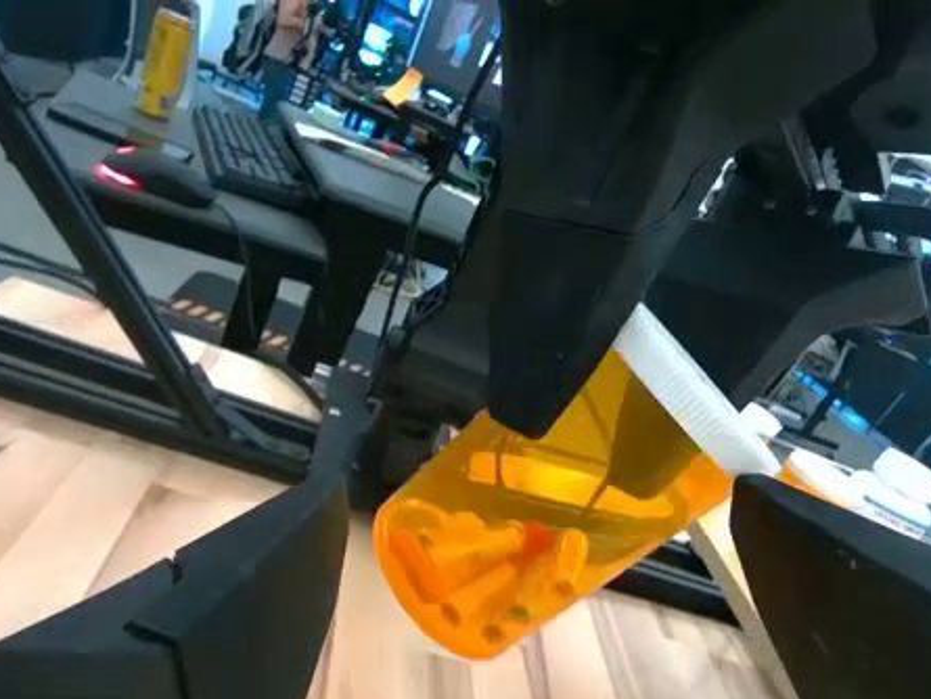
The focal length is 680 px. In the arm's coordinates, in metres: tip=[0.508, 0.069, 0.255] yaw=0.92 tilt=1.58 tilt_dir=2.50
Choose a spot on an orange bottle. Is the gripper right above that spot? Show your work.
Orange bottle: pixel (540, 522)
Spot straight below the gripper: (551, 494)
Offset right in the image ≈ 0.006 m
Offset up in the image ≈ 0.016 m (measured in the arm's xy plane; from this camera angle, the point appears below the landing spot)
Image right, in the arm's axes = (cos(yaw), sin(yaw)) = (cos(0.92), sin(0.92)) = (0.606, 0.796)
Image up, in the arm's axes = (-sin(yaw), cos(yaw)) = (-0.796, 0.606)
Move = offset right × image right + offset up × image up = 0.006 × (0.606, 0.796) + 0.016 × (-0.796, 0.606) = (-0.009, 0.014) m
Goal = tip + move = (0.508, 0.069) + (-0.009, 0.014) = (0.499, 0.083) m
Length of the move = √((-0.009)² + 0.014²) = 0.017 m
Lined up (within 0.02 m)? 0.017 < 0.02, so yes
